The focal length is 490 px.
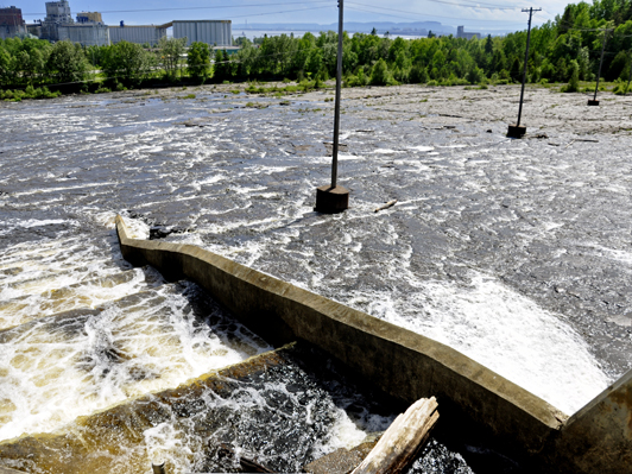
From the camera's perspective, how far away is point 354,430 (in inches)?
192

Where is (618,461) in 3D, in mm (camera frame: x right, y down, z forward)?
(2267, 1684, 3679)

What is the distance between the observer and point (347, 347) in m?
5.62

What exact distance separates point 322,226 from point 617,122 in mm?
26548

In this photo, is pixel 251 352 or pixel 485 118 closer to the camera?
pixel 251 352

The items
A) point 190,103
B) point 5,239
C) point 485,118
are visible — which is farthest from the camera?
point 190,103

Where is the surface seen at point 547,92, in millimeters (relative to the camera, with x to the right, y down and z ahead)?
(25527, -16016, 54127)

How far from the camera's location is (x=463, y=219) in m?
13.0

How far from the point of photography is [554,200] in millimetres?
14664

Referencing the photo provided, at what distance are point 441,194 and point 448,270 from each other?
6.20 metres

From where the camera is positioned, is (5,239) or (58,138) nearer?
(5,239)

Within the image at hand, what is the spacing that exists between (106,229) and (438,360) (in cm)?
1034

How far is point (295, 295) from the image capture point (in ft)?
20.8

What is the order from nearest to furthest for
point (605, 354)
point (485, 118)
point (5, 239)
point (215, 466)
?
point (215, 466) → point (605, 354) → point (5, 239) → point (485, 118)

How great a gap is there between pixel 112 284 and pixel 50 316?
186 cm

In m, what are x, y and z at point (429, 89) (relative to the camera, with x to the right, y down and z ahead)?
(15.08, -19.58, 64.96)

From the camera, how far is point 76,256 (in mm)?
10629

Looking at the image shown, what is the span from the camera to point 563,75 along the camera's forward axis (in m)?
72.5

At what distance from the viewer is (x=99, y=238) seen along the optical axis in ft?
39.1

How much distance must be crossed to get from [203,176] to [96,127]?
18.2 m

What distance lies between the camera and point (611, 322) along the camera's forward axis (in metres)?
7.80

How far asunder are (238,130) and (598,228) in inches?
870

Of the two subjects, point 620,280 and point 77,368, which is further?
point 620,280
